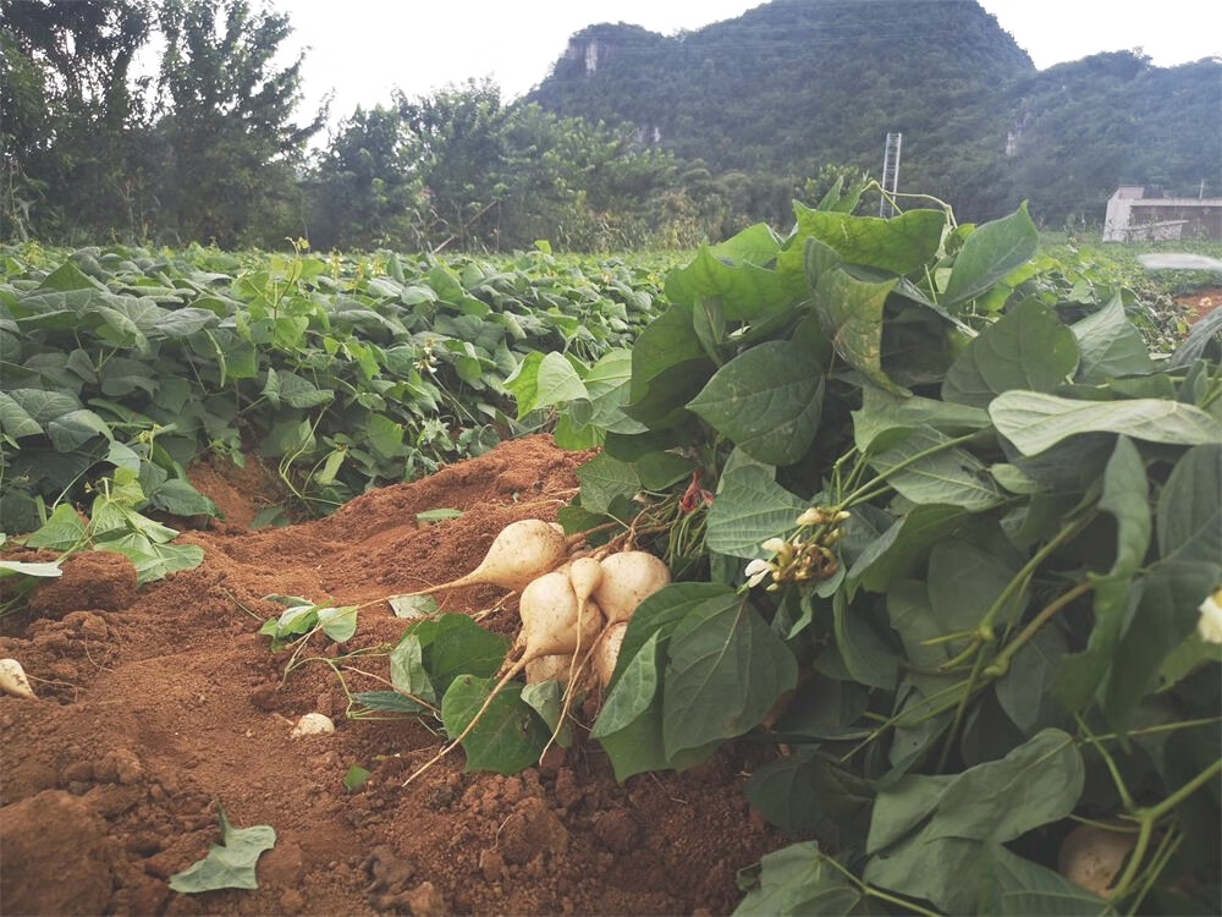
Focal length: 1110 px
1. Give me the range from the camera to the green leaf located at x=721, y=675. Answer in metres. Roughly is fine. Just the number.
0.92
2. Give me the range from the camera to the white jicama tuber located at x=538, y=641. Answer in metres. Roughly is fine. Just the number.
1.06
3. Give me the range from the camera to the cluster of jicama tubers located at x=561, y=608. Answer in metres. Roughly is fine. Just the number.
1.07
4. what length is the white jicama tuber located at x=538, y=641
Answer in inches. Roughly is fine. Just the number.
10
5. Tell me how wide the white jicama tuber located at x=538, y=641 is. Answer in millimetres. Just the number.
69
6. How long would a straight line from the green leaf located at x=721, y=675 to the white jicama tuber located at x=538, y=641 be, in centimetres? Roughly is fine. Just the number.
21
